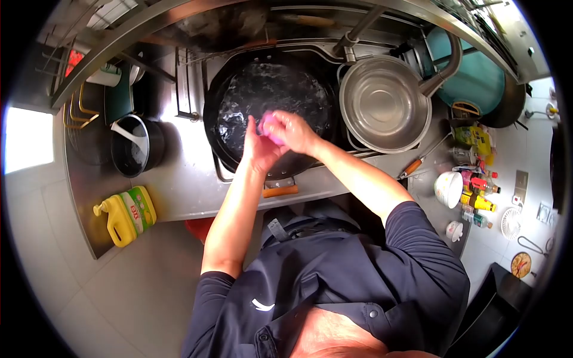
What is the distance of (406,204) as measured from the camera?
0.302m

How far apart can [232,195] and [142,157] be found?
38.2cm

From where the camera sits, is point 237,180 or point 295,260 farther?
point 237,180

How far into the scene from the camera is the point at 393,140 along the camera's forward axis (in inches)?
21.99

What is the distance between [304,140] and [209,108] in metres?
0.311

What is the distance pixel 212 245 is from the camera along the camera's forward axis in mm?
331

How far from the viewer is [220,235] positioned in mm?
333

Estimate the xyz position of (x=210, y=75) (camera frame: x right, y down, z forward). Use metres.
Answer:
(-0.236, -0.295, 0.494)

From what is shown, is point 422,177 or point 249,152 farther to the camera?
point 422,177

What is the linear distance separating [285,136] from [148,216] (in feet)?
1.667

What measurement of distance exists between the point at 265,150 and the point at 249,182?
3.59 inches

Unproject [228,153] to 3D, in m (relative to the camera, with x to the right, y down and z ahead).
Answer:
(-0.168, -0.041, 0.526)

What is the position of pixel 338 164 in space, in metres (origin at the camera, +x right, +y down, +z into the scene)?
(0.117, -0.008, 0.391)

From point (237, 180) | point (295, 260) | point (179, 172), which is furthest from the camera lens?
point (179, 172)

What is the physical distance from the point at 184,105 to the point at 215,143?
0.148 m

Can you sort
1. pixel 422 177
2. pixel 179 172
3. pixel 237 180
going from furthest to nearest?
pixel 422 177
pixel 179 172
pixel 237 180

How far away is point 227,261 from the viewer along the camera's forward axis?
0.317m

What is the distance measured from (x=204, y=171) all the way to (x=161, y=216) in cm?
24.5

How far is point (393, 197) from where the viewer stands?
336 millimetres

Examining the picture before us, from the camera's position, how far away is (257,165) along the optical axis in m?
0.421

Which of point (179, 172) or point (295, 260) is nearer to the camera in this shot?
point (295, 260)

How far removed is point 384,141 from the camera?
0.563 meters

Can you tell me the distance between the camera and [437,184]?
55.0 centimetres
